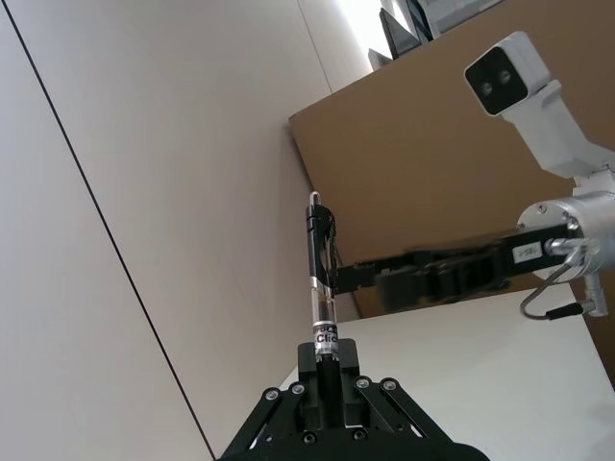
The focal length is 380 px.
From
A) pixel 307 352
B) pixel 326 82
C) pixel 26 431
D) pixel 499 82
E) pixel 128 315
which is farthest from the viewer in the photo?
pixel 326 82

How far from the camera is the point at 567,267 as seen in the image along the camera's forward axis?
0.25m

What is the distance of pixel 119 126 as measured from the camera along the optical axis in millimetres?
546

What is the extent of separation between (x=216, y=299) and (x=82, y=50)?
1.360ft

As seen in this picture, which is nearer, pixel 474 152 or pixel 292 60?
pixel 474 152

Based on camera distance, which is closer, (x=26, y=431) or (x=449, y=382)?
(x=26, y=431)

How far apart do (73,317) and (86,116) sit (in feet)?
0.86

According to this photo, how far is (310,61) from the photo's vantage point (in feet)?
3.89

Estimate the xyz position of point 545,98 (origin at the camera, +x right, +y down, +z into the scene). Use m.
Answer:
(0.160, -0.086, 0.254)

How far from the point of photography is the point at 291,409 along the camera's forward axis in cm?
14.2

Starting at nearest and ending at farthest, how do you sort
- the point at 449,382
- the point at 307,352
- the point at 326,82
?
1. the point at 307,352
2. the point at 449,382
3. the point at 326,82

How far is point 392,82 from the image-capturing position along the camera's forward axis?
2.761 ft

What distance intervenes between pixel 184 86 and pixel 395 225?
1.806 feet

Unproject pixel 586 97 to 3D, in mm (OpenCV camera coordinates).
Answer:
(526, -242, 710)

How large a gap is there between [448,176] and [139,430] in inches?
29.00

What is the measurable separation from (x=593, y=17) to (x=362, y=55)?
104.1 cm

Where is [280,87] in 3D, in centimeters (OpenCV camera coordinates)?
(-7.5, -35.3, 97.3)

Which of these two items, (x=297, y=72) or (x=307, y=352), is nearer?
(x=307, y=352)

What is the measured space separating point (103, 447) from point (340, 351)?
1.349 feet

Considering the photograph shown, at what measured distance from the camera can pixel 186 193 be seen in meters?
0.63

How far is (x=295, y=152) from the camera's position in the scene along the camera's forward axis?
965 mm

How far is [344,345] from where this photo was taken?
0.17 metres

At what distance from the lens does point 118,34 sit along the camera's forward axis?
581 mm
